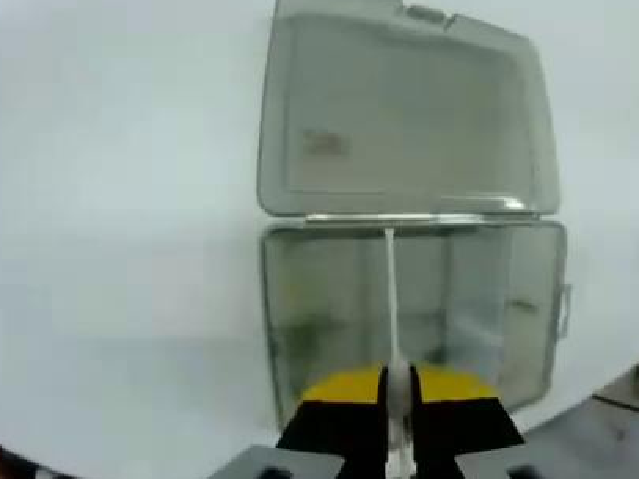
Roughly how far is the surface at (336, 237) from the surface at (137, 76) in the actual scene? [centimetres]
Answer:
Approx. 15 centimeters
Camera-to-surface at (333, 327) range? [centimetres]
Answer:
Approx. 18 centimeters
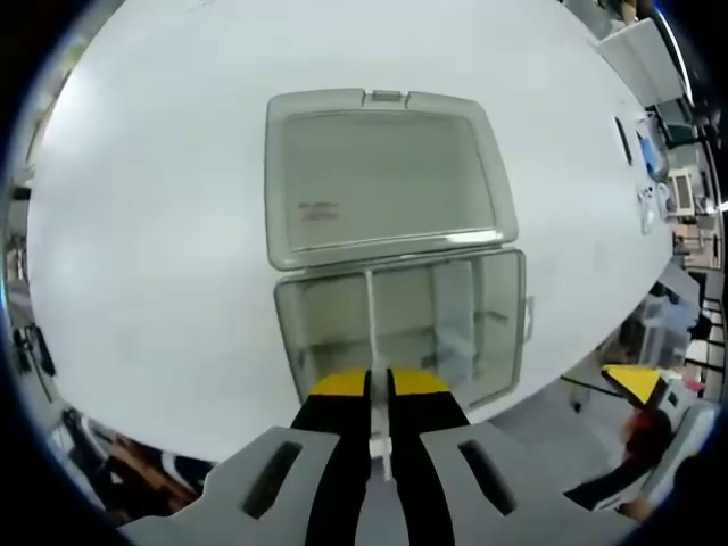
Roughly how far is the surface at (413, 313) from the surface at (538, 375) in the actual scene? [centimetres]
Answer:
Approx. 20 centimeters
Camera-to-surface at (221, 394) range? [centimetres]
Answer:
Approx. 16 centimeters
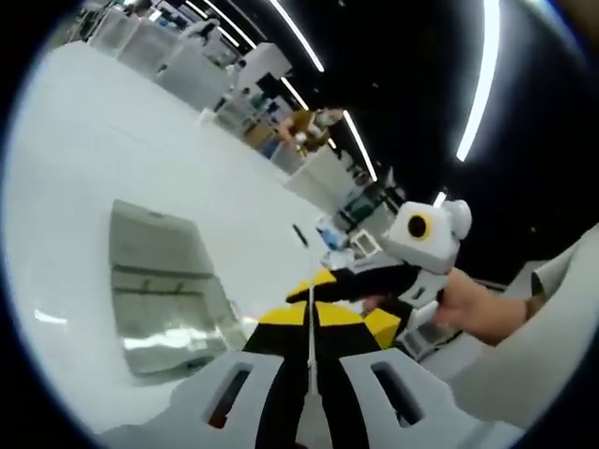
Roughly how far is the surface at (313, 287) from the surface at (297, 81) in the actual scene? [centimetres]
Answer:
Approx. 546 centimeters
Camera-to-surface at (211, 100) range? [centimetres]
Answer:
Approx. 98 centimeters
